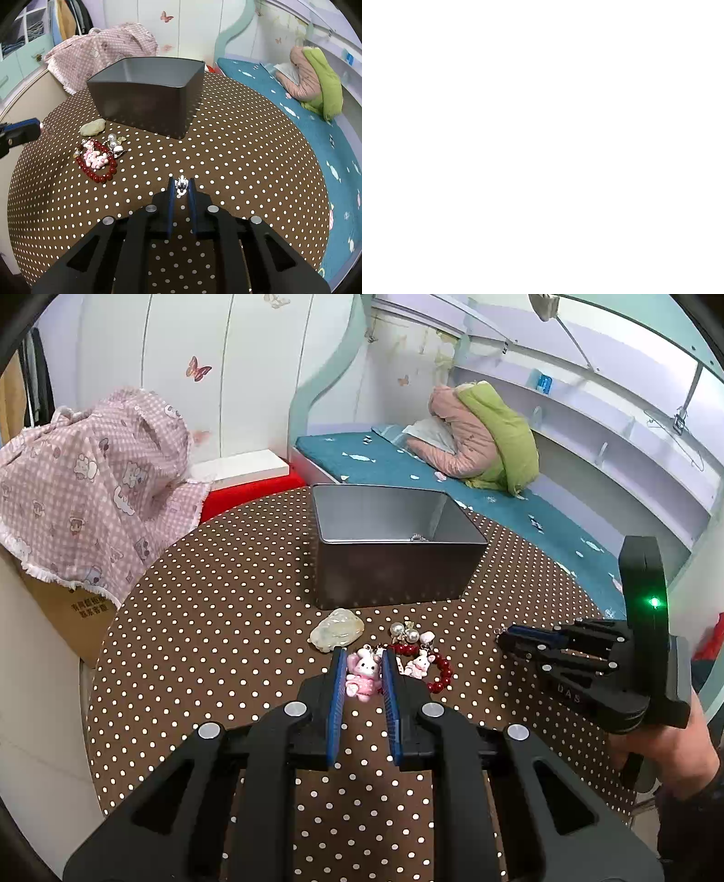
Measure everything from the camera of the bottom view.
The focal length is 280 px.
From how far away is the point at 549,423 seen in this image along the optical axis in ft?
3.765

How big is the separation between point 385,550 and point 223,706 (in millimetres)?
156

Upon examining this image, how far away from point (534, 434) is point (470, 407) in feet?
1.748

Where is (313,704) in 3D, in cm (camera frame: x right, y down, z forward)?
(-1.4, 3.4, 7.6)

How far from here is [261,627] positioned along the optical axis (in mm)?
209

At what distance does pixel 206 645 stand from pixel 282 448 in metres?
1.476

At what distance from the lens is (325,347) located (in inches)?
41.35

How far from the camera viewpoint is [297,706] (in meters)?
0.072

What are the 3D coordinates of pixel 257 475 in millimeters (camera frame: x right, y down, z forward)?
(-461, -496, 1114)

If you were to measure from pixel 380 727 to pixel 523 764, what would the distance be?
133 millimetres

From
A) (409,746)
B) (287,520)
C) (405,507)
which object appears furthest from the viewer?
(287,520)

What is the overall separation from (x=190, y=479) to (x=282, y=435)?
0.589 m

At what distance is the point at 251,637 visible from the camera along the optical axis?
200mm

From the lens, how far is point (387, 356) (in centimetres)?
124.7

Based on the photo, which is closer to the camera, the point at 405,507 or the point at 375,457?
the point at 405,507

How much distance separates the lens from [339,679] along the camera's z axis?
0.089 m

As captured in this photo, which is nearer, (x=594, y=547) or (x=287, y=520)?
(x=287, y=520)

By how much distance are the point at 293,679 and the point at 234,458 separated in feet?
4.505

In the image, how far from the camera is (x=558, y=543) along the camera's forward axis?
1030 millimetres

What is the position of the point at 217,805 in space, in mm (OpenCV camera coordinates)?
(-32, 48, 42)

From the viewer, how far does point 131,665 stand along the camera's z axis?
0.512ft

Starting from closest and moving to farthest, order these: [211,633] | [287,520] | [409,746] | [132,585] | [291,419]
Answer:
[409,746]
[211,633]
[287,520]
[132,585]
[291,419]
